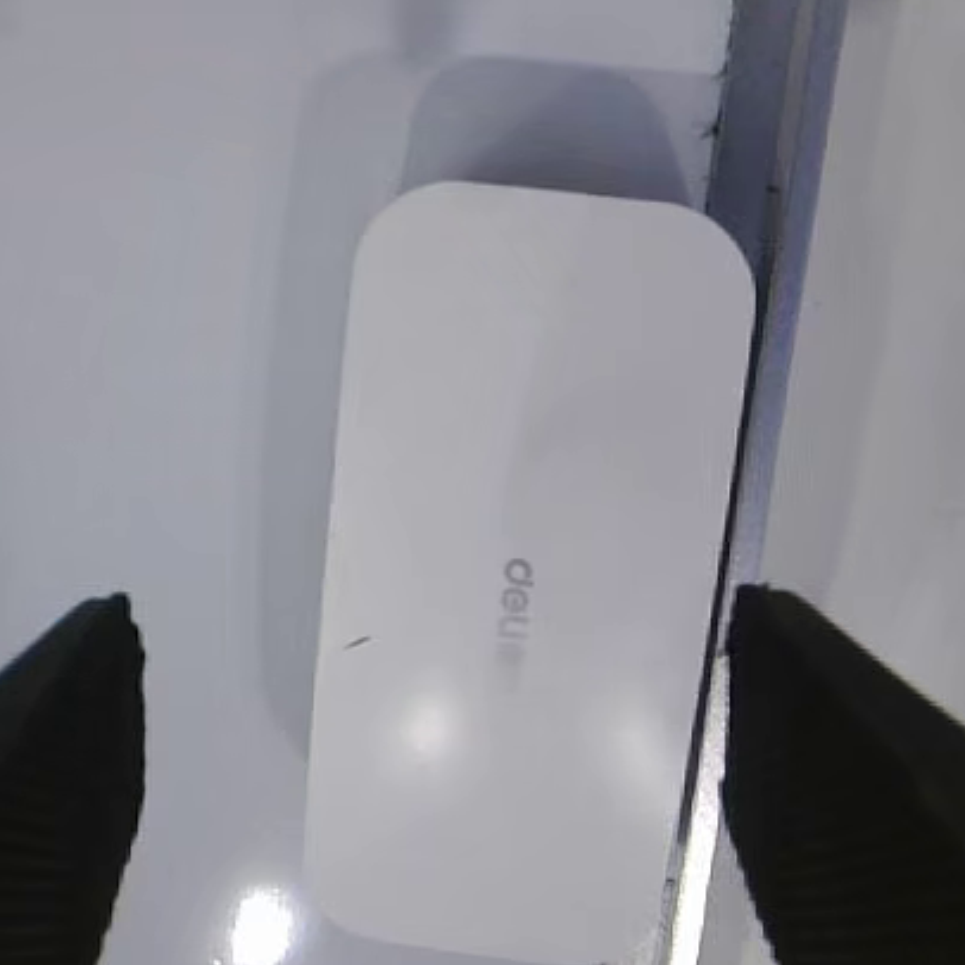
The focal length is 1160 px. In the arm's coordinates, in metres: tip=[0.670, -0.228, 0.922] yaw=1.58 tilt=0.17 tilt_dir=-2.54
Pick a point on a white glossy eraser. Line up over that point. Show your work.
White glossy eraser: at (543, 376)
Spot straight below the gripper: (464, 454)
Gap right in the picture ~ 0.012 m
Gap up in the picture ~ 0.013 m
Picture right, in the arm's axes = (cos(yaw), sin(yaw)) = (cos(1.58), sin(1.58)) = (-0.009, 1.000)
Picture up, in the arm's axes = (-sin(yaw), cos(yaw)) = (-1.000, -0.009)
Move = gap right * picture right + gap up * picture up = 0.012 * (-0.009, 1.000) + 0.013 * (-1.000, -0.009) = (-0.013, 0.012) m
Goal = tip + move = (0.670, -0.228) + (-0.013, 0.012) = (0.657, -0.216) m
Distance to move = sqrt((-0.013)**2 + 0.012**2) = 0.018 m
Lined up already (within 0.02 m)? 0.018 < 0.02, so yes
